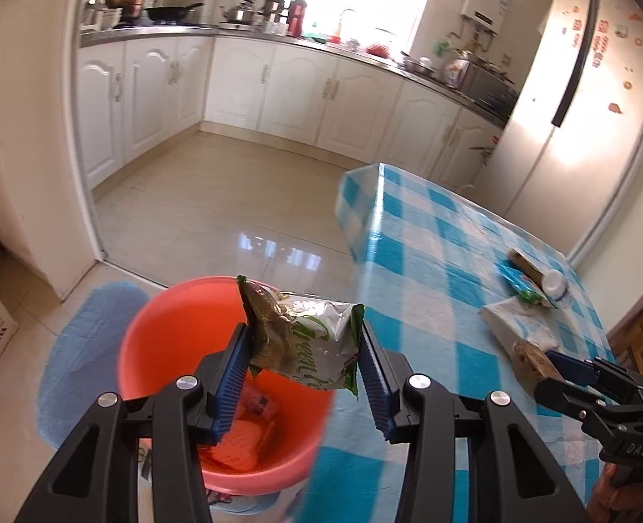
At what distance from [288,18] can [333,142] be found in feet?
3.406

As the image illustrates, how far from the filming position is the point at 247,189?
4.445ft

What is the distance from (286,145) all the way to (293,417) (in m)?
1.752

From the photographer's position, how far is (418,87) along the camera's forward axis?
1.382m

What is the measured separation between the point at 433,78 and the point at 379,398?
206.1 cm

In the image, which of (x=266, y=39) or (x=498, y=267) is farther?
(x=266, y=39)

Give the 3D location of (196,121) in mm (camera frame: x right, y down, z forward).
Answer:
(-851, -965, 1607)

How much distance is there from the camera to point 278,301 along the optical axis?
111 mm

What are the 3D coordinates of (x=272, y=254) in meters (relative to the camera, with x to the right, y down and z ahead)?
(-0.194, -0.029, 1.087)

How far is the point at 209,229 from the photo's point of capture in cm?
108.0

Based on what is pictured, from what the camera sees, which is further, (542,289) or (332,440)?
(542,289)

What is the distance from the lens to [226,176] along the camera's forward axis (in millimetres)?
1392

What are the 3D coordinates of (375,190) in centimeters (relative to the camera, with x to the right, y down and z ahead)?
(7.9, -10.3, 39.6)

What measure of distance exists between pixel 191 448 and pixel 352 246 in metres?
0.546

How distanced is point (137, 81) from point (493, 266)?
1462 millimetres

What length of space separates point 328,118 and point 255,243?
1025 millimetres

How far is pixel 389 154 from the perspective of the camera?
5.632 feet

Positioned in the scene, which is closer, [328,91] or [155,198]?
[155,198]

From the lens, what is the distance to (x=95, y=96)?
674 millimetres

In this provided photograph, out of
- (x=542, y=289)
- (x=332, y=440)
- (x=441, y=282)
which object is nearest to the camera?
(x=332, y=440)

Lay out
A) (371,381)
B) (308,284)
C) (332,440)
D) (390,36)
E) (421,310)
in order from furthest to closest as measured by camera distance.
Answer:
(390,36) → (308,284) → (421,310) → (332,440) → (371,381)

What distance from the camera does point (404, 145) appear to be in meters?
1.654

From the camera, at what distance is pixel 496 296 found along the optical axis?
290 mm
